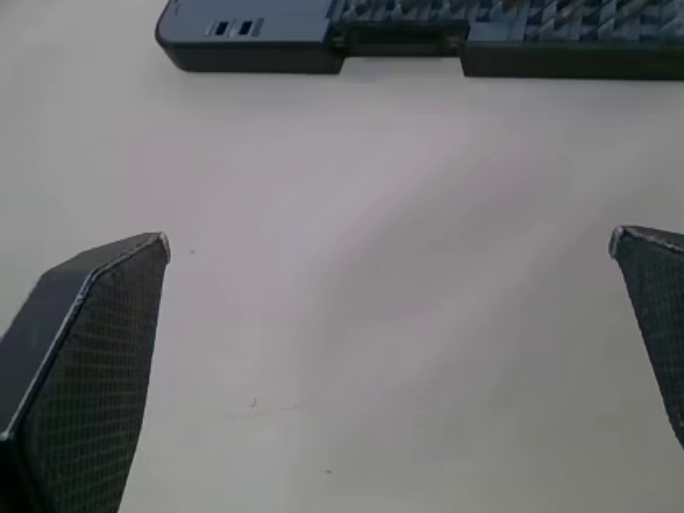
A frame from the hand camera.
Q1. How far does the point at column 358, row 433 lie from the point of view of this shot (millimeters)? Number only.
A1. 158

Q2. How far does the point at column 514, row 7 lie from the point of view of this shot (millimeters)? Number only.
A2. 205

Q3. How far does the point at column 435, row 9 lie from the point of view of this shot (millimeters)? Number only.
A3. 216

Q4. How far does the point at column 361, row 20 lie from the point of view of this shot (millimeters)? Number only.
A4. 222

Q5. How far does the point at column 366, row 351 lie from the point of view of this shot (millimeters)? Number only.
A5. 169

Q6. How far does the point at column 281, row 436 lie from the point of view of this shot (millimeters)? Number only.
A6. 163

